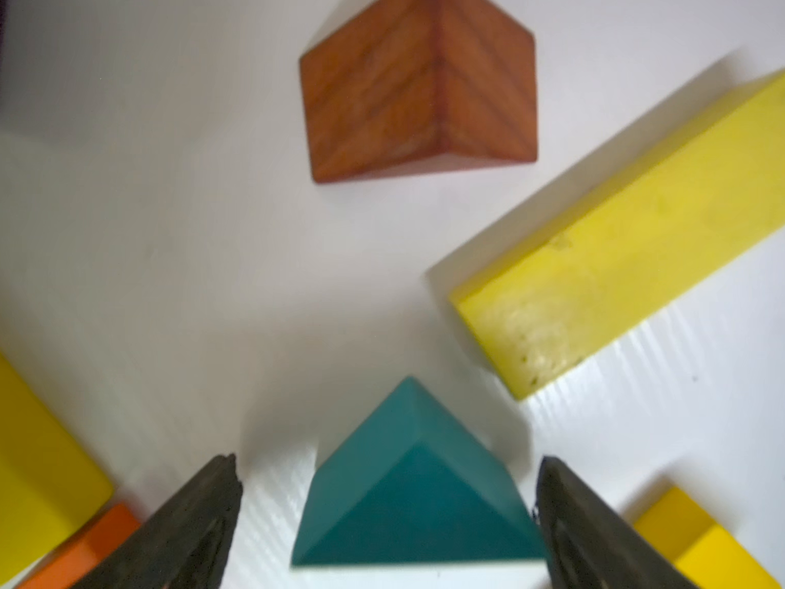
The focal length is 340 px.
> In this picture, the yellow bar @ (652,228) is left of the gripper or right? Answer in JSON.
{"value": "right"}
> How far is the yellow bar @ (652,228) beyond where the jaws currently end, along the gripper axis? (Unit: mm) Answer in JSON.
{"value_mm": 13}
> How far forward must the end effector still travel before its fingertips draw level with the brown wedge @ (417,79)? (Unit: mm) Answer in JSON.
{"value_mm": 12}
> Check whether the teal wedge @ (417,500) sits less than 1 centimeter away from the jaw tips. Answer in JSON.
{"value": false}
